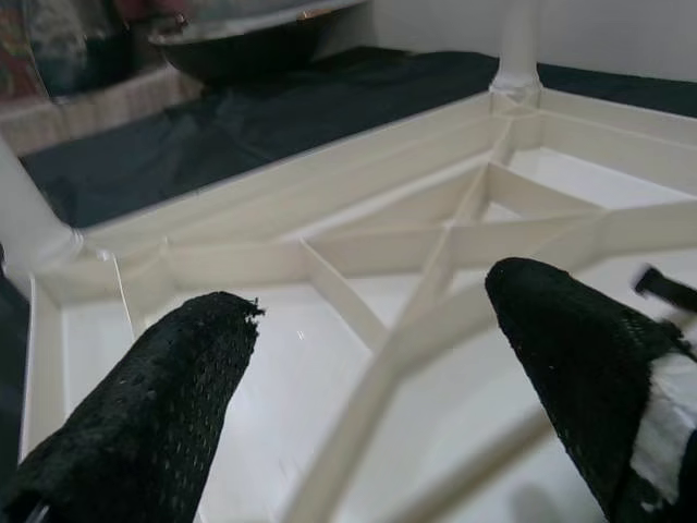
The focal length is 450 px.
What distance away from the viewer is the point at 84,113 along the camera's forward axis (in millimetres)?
918

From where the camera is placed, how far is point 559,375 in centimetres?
8.0

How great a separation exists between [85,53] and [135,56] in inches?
3.92

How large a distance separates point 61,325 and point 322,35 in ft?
2.444

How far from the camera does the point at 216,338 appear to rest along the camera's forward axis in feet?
0.263

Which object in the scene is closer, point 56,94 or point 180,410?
point 180,410

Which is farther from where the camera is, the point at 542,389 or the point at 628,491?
the point at 542,389

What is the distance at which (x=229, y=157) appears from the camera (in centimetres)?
51.6

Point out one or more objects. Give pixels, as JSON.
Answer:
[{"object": "cross ribs", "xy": [436, 245]}]

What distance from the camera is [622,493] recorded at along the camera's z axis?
0.215 ft

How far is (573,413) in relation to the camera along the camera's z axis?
76mm

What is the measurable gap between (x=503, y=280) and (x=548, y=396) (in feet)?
0.085

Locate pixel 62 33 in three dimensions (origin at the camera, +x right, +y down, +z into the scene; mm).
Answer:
(-566, -453, 877)

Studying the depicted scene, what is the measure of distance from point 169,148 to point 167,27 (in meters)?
0.467

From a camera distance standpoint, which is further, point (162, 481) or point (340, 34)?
point (340, 34)

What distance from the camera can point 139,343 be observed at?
71 mm

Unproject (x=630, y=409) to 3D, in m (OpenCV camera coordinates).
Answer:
(0.039, 0.020, 0.063)

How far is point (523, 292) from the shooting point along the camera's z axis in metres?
0.089
